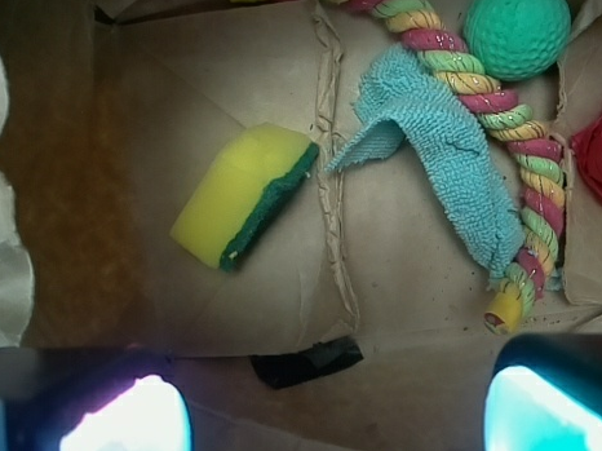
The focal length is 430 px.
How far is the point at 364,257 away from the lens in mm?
200

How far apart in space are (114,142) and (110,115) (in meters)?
0.012

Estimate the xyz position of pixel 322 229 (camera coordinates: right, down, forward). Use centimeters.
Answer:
(1.0, 0.2, 19.4)

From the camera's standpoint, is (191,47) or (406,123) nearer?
(406,123)

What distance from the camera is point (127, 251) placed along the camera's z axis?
0.644ft

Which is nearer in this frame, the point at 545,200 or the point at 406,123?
the point at 406,123

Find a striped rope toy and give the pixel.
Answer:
[469, 79]

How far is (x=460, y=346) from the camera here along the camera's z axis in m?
0.197

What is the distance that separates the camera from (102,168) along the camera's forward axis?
0.187m

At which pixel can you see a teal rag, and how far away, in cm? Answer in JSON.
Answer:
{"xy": [443, 157], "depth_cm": 16.7}

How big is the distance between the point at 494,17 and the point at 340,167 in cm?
8.3

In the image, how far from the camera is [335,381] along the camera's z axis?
0.193m

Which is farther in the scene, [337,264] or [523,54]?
[337,264]

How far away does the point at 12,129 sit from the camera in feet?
0.447

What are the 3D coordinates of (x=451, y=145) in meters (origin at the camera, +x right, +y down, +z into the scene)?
(0.059, -0.031, 0.164)

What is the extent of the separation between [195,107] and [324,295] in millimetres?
103

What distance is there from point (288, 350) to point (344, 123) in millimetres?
108

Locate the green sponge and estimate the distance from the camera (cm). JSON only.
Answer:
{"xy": [243, 195], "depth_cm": 16.2}

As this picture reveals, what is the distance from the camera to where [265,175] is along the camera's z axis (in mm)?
160

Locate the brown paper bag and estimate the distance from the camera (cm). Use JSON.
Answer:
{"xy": [44, 195], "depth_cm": 15.7}

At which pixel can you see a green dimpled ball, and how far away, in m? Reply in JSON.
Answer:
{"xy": [517, 29], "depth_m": 0.153}

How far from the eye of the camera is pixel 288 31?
7.21 inches
